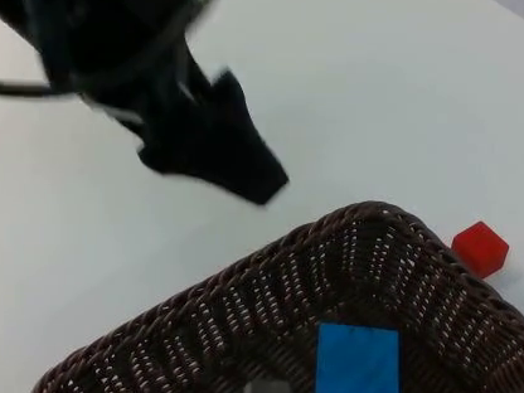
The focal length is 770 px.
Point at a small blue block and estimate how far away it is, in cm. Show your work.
Location: (358, 358)
Endpoints: (317, 377), (398, 382)
Size in the image = √((398 - 317)² + (382 - 377)²) = 81 px
Physical size ≈ 4.8 cm
Depth = focal length × physical size / size in the image = 770 × 4.8 / 81 = 45.6 cm
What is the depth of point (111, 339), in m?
0.484
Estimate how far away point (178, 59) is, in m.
0.345
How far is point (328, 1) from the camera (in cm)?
81.7
